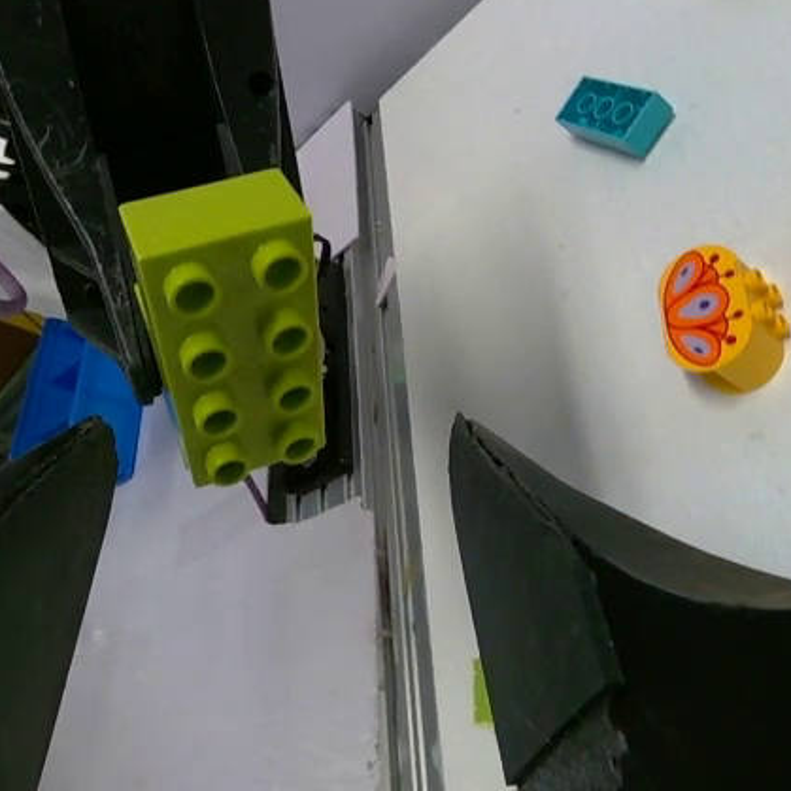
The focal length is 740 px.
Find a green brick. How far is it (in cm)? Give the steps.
Location: (223, 252)
Endpoints: (156, 349), (316, 311)
Apparent span = sqrt((316 - 156)^2 + (349 - 311)^2) = 164 px
Physical span ≈ 3.0 cm
Distance = focal length * physical span / apparent span = 740 * 3.0 / 164 = 13.5 cm
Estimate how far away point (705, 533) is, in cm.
32.4
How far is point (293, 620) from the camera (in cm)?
52.3
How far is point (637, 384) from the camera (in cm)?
37.8
